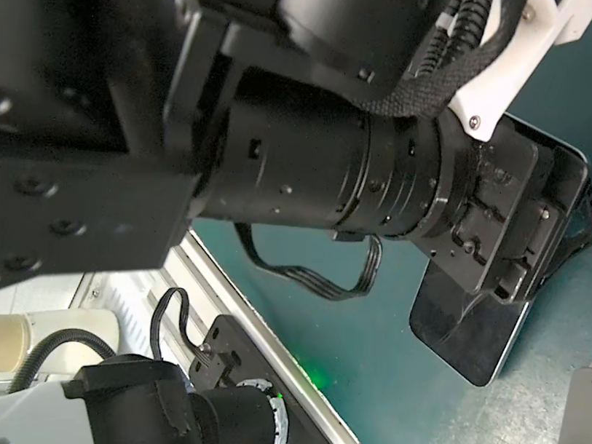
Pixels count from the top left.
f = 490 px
I'd like the distance from the camera to the surface at [18, 395]. (Unit: inches) approx. 12.0 inches
The surface at [184, 125] closer than 3.2 inches to the lens? Yes or no? no
How far does the surface at [247, 39] lie from the point of view of this shot in inches? approx. 5.0 inches
Check: the surface at [283, 113] nearer than 4 inches to camera? Yes or no? no
Please tell me the depth of the surface at [247, 20] as seen from the camera. (Unit: inches) approx. 5.0 inches
Estimate the real-world distance between the surface at [247, 39] and the surface at [183, 121]. (Unit: inches) approx. 0.9 inches
